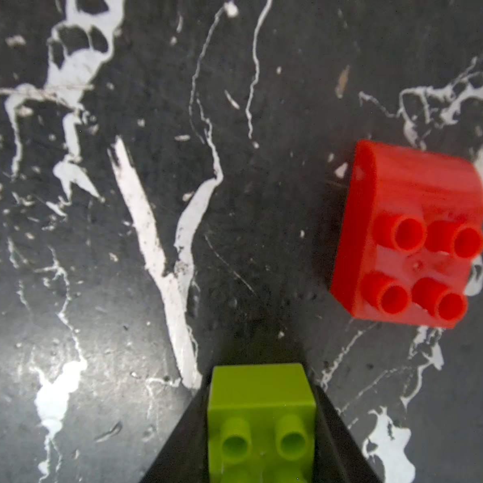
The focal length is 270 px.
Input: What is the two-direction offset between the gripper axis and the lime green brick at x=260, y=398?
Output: left 0.001m; up 0.016m
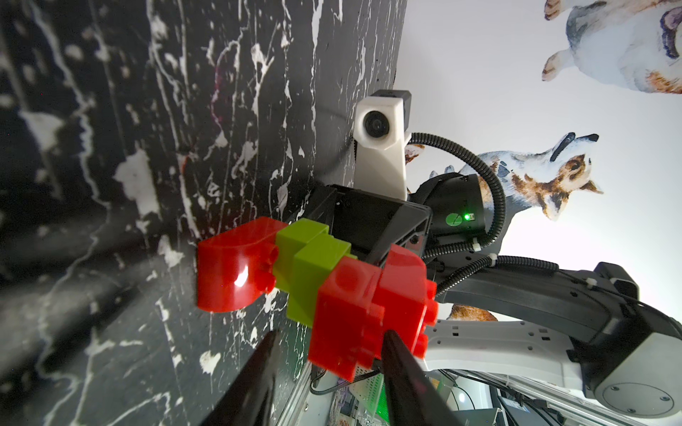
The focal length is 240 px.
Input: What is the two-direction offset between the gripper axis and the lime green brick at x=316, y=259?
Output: left 0.008m; up 0.020m
